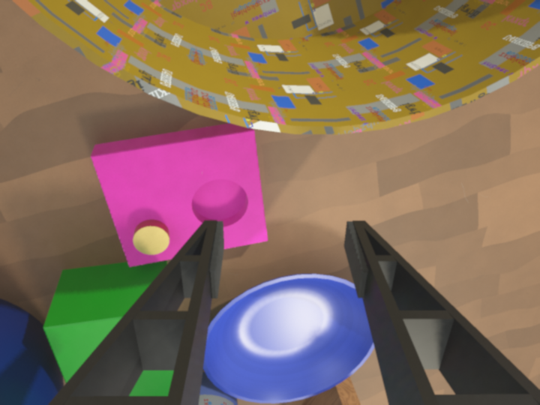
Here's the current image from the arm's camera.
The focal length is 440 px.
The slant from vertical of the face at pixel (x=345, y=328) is 59 degrees.
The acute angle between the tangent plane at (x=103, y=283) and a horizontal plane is 90 degrees.
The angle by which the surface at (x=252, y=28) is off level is 0 degrees.
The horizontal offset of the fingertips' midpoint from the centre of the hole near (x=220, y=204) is 2.1 in.
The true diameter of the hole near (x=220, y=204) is 1.3 in.
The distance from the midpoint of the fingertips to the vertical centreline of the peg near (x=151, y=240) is 3.4 in.
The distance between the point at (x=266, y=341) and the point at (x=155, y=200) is 6.3 in.
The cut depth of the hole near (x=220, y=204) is 0.3 in.
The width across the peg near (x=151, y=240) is 0.8 in.
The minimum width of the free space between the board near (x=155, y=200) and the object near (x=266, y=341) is 1.1 in.
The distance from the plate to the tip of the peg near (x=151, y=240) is 0.3 in.
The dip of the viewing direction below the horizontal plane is 57 degrees.
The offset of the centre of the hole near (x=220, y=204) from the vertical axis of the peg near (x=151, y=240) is 1.8 in.
